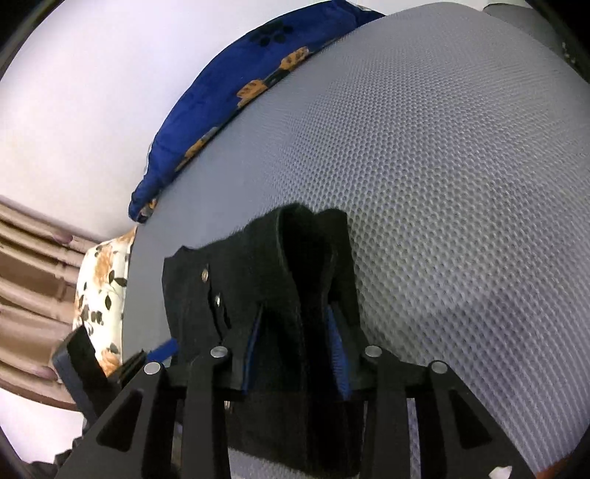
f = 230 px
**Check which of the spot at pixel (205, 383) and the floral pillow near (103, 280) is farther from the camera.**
The floral pillow near (103, 280)

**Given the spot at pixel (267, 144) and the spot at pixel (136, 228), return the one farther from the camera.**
The spot at pixel (136, 228)

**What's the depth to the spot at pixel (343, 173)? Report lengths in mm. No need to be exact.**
About 177 mm

